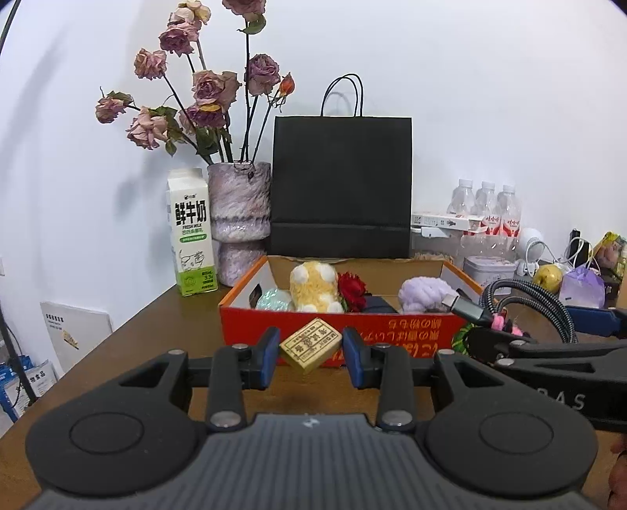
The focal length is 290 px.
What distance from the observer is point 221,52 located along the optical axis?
21.05 inches

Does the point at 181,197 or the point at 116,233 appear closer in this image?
the point at 181,197

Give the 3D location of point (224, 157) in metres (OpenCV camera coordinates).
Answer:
(-0.162, -0.193, 0.505)

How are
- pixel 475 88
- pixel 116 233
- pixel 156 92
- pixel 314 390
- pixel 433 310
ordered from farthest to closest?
pixel 116 233, pixel 156 92, pixel 475 88, pixel 433 310, pixel 314 390

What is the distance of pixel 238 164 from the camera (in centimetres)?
47.9

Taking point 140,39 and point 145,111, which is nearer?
point 145,111

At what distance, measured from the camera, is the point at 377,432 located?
55 millimetres

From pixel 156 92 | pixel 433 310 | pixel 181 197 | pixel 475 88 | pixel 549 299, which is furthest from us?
pixel 156 92

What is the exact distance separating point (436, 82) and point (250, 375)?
687mm

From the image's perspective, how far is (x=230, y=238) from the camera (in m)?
0.512

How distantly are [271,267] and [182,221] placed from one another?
17.9cm

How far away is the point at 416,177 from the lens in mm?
588

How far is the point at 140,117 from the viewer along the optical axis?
36.6 centimetres

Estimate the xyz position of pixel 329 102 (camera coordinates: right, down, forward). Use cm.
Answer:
(3.8, -34.0, 55.9)

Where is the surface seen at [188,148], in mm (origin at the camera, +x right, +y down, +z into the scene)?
(-285, -261, 600)

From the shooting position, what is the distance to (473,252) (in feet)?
1.863

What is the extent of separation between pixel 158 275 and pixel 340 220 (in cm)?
49.3

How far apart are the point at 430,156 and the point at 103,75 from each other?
90.9 cm

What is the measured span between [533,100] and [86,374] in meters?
1.035

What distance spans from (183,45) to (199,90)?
87 mm

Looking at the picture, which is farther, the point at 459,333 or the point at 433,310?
the point at 433,310

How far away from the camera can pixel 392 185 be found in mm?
483

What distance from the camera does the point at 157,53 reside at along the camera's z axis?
1.231ft
